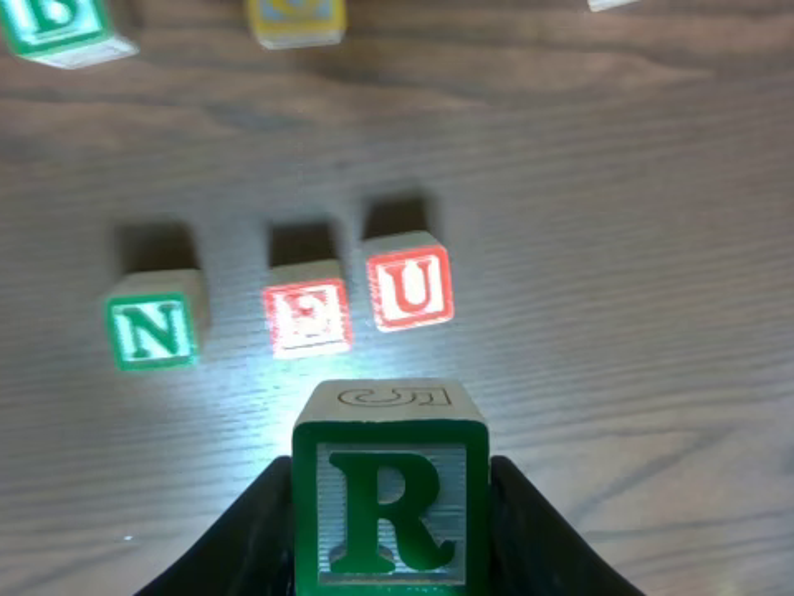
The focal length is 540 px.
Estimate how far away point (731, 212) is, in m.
0.249
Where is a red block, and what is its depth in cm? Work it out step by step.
Pixel: (409, 273)
Edge pixels: (371, 286), (451, 274)
Span in the image = sqrt((451 - 371)^2 + (286 - 274)^2) = 81 px
Physical span: about 3.1 cm
Distance = focal length * physical span / span in the image = 540 * 3.1 / 81 = 20.7 cm
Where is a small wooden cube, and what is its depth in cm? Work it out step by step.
Pixel: (156, 303)
Edge pixels: (108, 325), (208, 315)
Span in the image = sqrt((208 - 108)^2 + (325 - 315)^2) = 100 px
Physical span: about 3.6 cm
Distance = focal length * physical span / span in the image = 540 * 3.6 / 100 = 19.4 cm
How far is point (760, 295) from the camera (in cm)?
26.6
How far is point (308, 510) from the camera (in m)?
0.078
